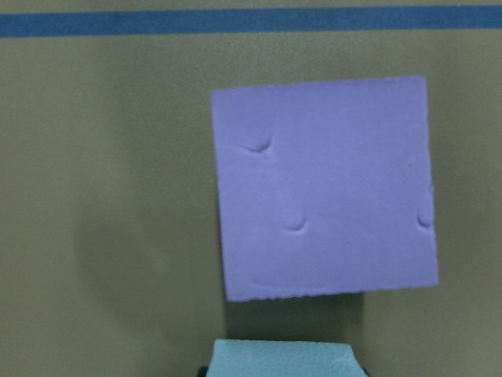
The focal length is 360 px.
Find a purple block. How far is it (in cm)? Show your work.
Position in the image: (325, 181)
Edge pixels: (318, 83), (333, 294)
Size in the image = sqrt((333 - 318)^2 + (294 - 83)^2) = 212 px
Real size: about 6.0 cm
Depth = focal length * real size / size in the image = 360 * 6.0 / 212 = 10.2 cm
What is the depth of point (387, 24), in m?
0.16
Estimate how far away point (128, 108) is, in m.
0.16
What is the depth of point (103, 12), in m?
0.16
